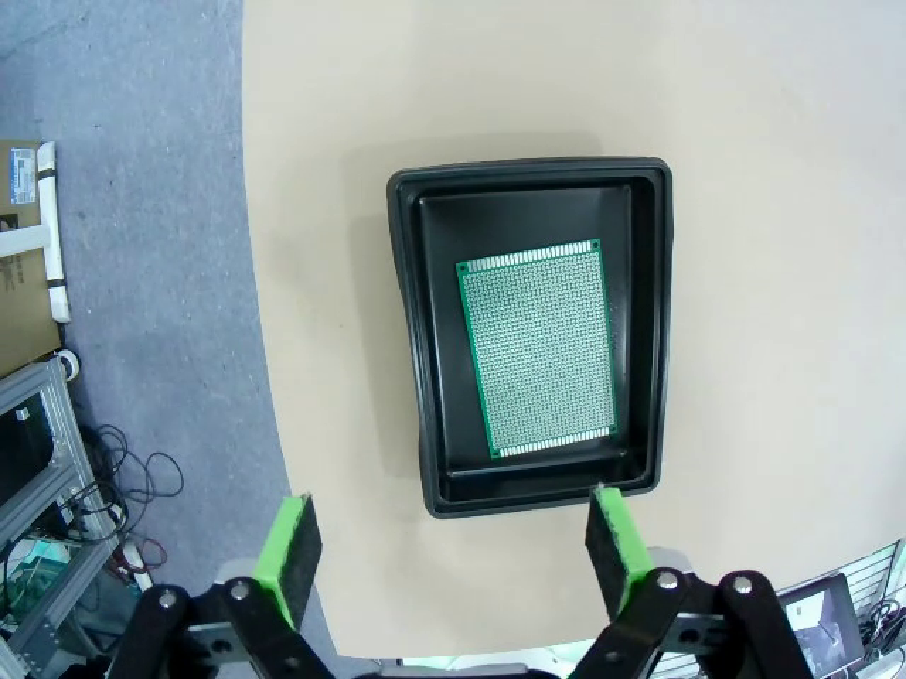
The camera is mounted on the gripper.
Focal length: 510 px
- 7 inches of clearance, enough for the black ESD tray?
= Yes
- Camera distance of the black ESD tray? In inches, please. Round it.
= 10
